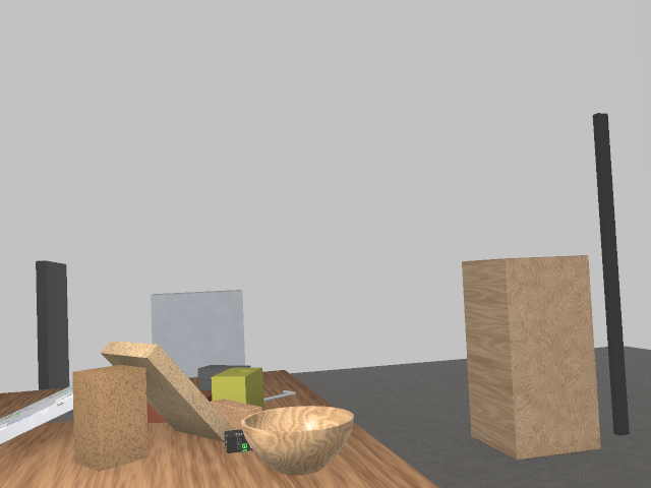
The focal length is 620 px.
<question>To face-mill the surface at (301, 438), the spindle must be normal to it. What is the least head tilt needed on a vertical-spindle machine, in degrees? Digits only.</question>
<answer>78</answer>
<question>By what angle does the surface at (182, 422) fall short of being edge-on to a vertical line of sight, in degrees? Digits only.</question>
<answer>42</answer>
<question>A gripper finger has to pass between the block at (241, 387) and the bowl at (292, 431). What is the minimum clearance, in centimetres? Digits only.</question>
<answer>19.0</answer>
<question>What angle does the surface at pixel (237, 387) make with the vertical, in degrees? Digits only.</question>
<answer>0</answer>
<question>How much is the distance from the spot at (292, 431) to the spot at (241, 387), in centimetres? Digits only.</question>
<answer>29.9</answer>
